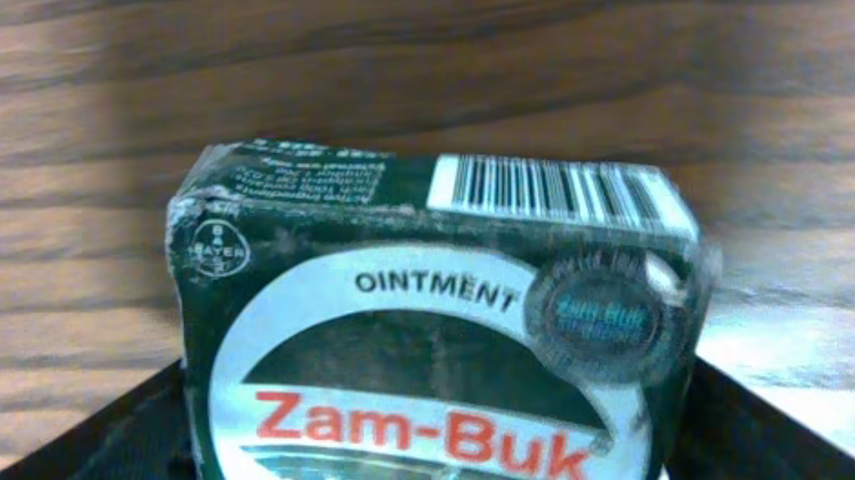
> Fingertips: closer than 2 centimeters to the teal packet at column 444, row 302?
no
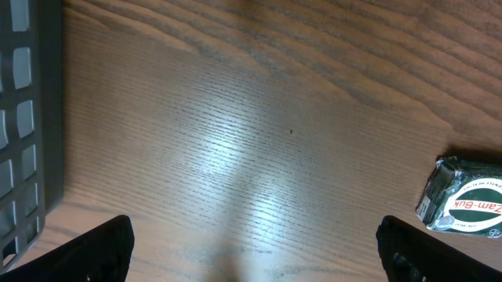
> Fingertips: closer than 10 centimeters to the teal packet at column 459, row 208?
no
